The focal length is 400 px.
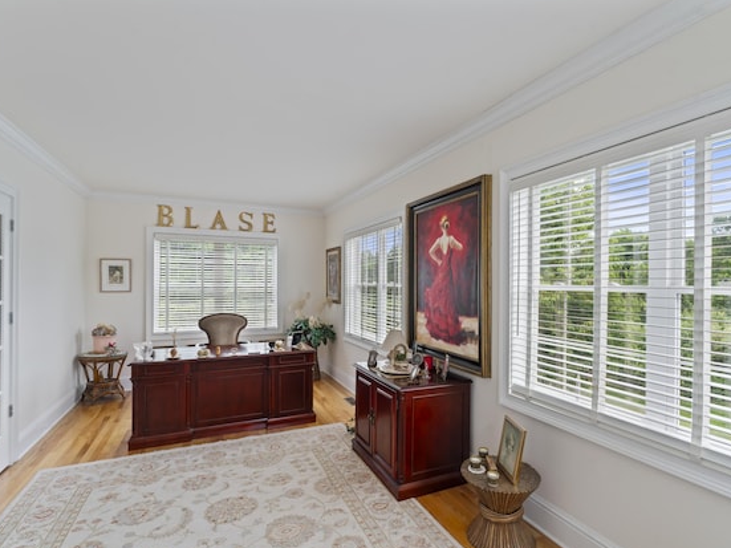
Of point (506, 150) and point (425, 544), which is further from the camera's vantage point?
point (506, 150)

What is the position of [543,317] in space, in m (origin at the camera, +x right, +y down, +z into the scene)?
(1.10, 0.27, 2.39)

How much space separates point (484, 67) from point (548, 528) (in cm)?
265

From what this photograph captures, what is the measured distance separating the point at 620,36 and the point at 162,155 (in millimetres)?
3733

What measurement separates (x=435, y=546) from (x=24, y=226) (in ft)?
13.4

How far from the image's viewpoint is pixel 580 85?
211 centimetres

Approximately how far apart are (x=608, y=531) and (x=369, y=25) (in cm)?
271

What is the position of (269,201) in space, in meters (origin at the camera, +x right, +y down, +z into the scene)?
(-1.37, -1.06, 5.89)

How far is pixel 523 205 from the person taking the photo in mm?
2524

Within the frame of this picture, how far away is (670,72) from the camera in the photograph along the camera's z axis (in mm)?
1683

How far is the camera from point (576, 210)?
2.16 meters

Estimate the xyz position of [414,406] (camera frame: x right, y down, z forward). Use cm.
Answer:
(35, 92, 273)

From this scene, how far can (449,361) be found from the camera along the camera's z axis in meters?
3.10

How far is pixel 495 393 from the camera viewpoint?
269 centimetres

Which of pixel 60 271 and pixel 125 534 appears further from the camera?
pixel 60 271

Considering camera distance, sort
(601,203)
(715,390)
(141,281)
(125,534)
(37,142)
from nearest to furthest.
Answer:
(715,390)
(601,203)
(125,534)
(37,142)
(141,281)

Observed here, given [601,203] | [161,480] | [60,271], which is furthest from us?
[60,271]

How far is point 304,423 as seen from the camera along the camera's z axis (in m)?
4.20

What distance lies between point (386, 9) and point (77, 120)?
8.45 feet

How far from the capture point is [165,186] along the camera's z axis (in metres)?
5.11

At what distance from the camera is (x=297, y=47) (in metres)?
2.04

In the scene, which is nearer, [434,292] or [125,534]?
[125,534]

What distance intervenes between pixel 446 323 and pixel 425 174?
1.38 m
